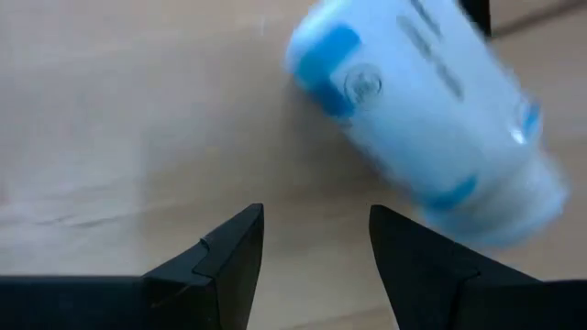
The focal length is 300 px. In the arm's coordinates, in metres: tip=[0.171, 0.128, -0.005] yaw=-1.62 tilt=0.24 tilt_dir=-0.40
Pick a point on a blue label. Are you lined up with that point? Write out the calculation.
Blue label: pixel (431, 119)
Where the gripper would land: (317, 209)
Error right in the picture ≈ 0.019 m
Error up in the picture ≈ 0.035 m
Picture right, in the arm's axes = (cos(yaw), sin(yaw)) = (cos(-1.62), sin(-1.62)) = (-0.049, -0.999)
Picture up, in the arm's axes = (-sin(yaw), cos(yaw)) = (0.999, -0.049)
Move = error right × picture right + error up × picture up = 0.019 × (-0.049, -0.999) + 0.035 × (0.999, -0.049) = (0.034, -0.021) m
Goal = tip + move = (0.171, 0.128) + (0.034, -0.021) = (0.205, 0.107) m
Length of the move = √(0.034² + (-0.021)²) = 0.040 m
Lined up (within 0.02 m)? 0.040 ≥ 0.02, so no
